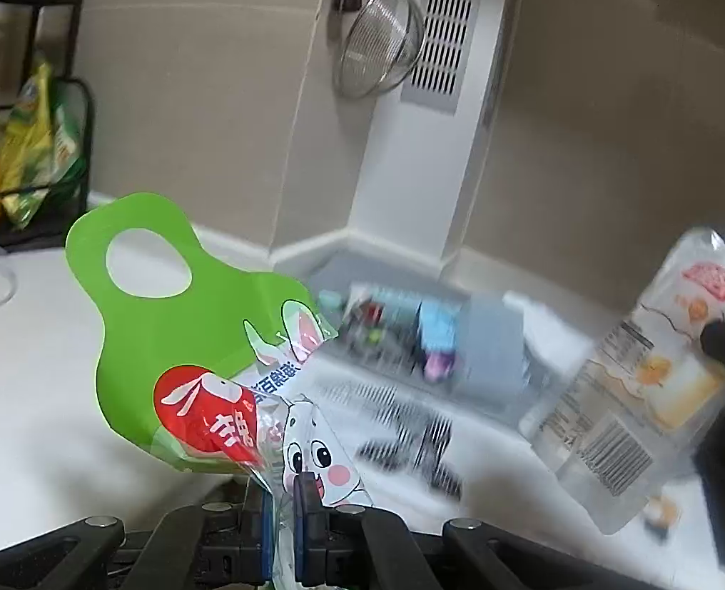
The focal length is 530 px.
Prompt: Give me the range from the camera to the green plastic bag at (180, 335). Roughly is fine. Tell me briefly.
Response: It's about 15 cm away.

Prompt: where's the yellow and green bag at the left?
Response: in the black wire rack

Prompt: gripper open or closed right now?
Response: closed, on a plastic package

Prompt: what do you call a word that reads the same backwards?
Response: a palindrome

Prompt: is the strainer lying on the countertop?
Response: no

